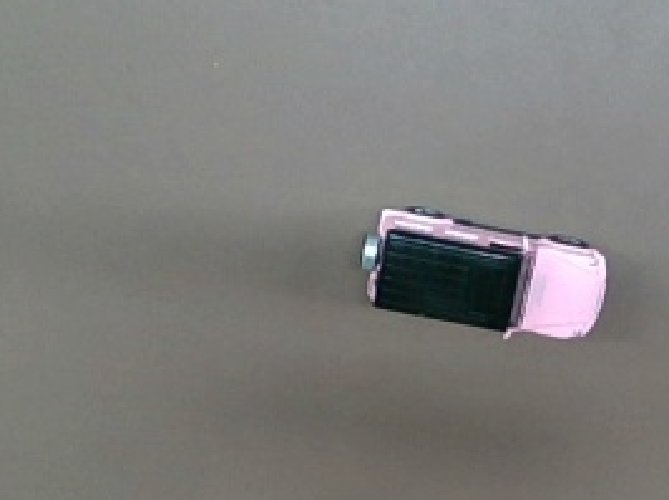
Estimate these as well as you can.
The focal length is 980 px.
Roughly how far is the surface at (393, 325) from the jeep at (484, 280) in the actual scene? They're about 7.8 centimeters apart.
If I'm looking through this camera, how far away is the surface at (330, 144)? Roughly 53.8 centimeters.
